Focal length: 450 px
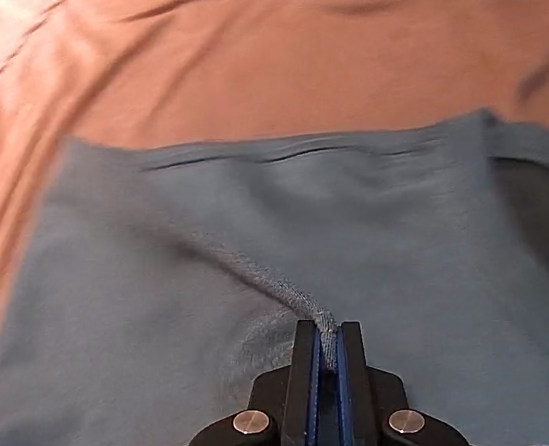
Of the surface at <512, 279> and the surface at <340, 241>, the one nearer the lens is the surface at <512, 279>.
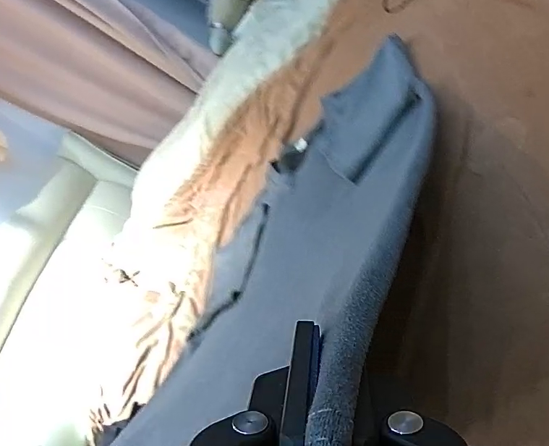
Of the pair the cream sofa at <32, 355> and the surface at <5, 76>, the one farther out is the surface at <5, 76>.
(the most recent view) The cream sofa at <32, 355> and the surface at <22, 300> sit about 231 millimeters from each other.
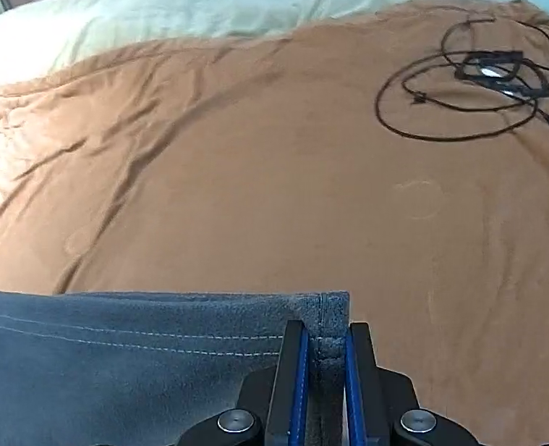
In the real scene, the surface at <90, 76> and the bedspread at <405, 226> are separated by 721 millimeters, point to point.
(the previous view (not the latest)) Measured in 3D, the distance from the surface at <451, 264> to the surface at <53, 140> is 2111 millimeters.
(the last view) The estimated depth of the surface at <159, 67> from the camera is 818 millimeters.
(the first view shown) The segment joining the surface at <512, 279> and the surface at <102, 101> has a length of 266 millimeters.
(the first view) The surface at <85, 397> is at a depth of 165 millimeters.
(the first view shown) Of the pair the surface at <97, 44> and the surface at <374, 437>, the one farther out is the surface at <97, 44>.
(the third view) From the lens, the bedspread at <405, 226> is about 428 millimeters away.
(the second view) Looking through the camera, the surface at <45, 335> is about 1319 millimeters away.
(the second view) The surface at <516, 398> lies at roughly 234 millimeters from the camera.
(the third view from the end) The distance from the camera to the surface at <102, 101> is 288 millimeters.
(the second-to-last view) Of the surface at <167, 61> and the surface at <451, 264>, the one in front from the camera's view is the surface at <451, 264>.
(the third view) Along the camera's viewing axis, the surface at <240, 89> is 707 millimeters out.
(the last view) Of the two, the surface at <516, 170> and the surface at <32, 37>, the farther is the surface at <32, 37>.
